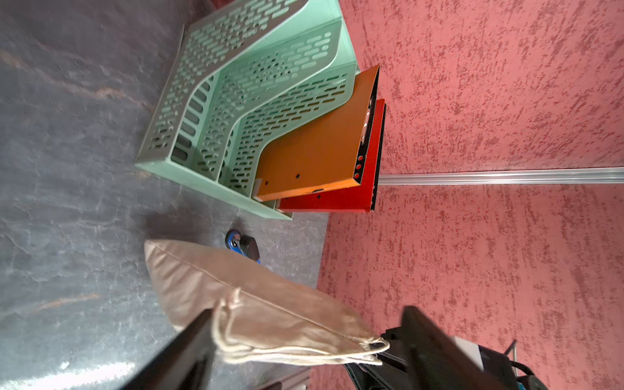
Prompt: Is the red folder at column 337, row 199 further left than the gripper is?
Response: No.

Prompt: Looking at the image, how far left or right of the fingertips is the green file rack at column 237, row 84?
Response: Left by 0.138 m.

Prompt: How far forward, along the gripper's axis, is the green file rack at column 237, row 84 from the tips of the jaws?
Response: 0.399 m.

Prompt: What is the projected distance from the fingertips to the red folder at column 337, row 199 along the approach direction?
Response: 0.303 m.

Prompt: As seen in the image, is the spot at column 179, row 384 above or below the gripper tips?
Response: Below.

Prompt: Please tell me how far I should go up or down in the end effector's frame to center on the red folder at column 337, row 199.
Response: Down by 0.108 m.

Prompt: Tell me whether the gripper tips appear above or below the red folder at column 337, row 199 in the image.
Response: Below.

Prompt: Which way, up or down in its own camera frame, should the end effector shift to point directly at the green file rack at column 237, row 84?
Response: Up.

